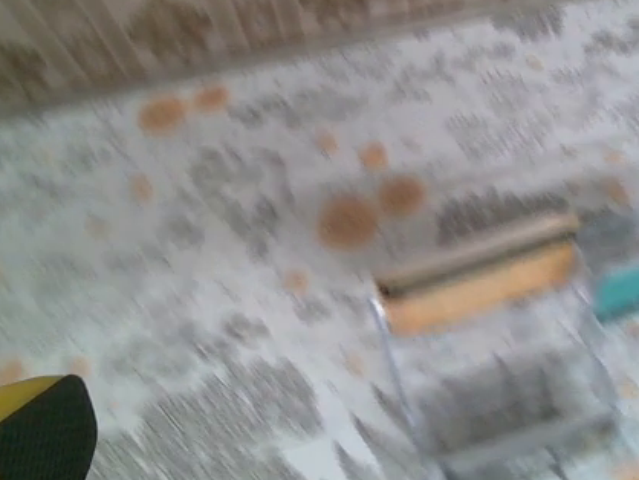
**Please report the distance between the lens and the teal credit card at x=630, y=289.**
28.4 centimeters

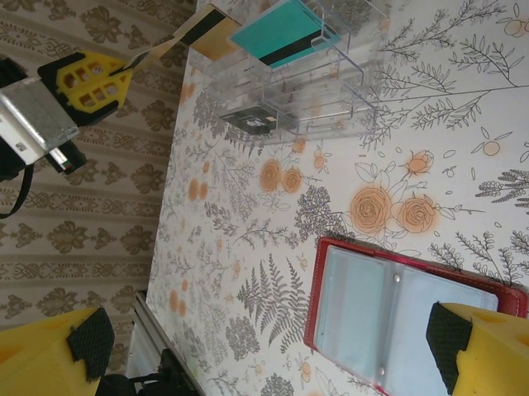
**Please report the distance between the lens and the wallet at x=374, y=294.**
24.8 centimeters

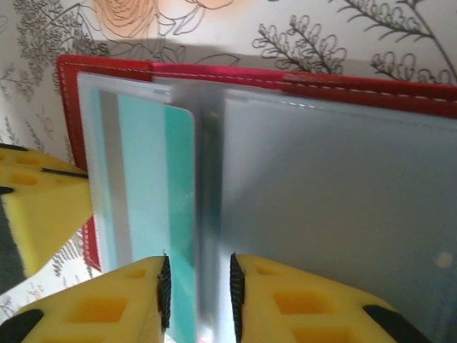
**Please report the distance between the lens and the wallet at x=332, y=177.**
7.4 centimeters

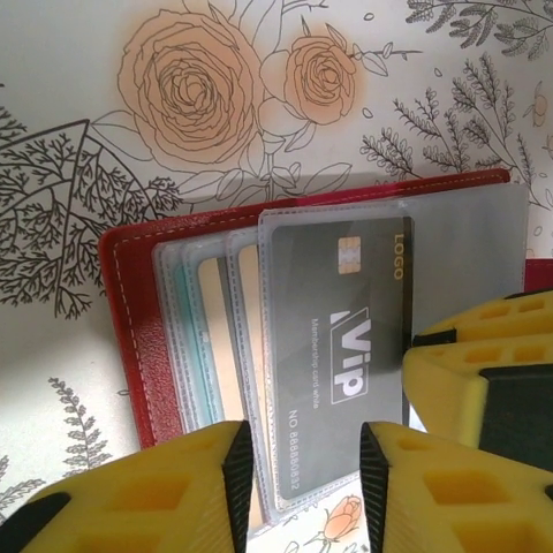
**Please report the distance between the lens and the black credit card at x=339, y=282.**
13.7 centimeters

